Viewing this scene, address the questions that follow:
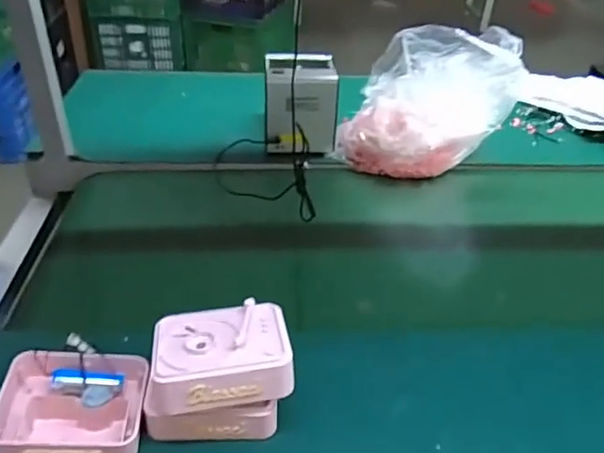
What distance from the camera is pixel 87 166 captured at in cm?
96.3

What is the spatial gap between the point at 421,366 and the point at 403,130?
0.463 meters

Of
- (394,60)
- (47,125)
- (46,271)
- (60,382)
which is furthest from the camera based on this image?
(394,60)

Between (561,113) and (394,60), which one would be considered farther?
(561,113)

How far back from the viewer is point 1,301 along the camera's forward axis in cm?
78.3

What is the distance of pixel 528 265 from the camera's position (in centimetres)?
77.3

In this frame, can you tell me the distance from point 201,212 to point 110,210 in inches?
5.86

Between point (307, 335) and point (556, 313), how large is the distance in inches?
13.66

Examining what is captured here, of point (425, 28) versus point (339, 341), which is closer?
point (339, 341)

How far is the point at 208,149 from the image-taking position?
1.205 meters

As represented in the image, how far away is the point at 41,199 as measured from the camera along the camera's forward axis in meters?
0.958

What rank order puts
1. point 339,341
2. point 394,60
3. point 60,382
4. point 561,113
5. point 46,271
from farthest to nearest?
point 561,113
point 394,60
point 46,271
point 339,341
point 60,382

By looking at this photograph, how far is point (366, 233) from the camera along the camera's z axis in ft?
3.184

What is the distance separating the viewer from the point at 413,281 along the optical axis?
798 mm

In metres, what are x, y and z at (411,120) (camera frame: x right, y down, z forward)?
(0.187, -0.181, 0.933)

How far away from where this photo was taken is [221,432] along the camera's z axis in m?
0.518

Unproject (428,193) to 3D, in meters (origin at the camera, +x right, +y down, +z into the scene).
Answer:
(0.224, -0.059, 0.961)

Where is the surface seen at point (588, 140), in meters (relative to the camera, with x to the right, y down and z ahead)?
(0.554, -0.167, 1.057)

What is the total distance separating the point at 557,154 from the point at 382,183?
0.342m

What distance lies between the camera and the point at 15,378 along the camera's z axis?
52.4cm

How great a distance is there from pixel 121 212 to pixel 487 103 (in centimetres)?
64.7

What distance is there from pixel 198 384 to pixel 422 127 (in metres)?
0.620
